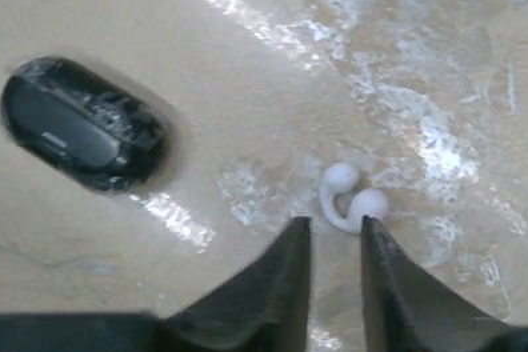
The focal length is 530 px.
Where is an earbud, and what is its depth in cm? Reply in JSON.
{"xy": [339, 180], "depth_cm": 20.5}
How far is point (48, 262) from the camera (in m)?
0.21
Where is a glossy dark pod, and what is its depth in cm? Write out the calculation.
Pixel: (64, 114)
Opposite edges: (10, 80), (156, 170)
Apparent span = √((156 - 10)² + (170 - 80)²) = 172 px
True span ≈ 6.4 cm
Distance = focal length · true span / apparent span = 530 · 6.4 / 172 = 19.7 cm
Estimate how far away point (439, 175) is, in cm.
20.3
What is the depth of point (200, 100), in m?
0.21
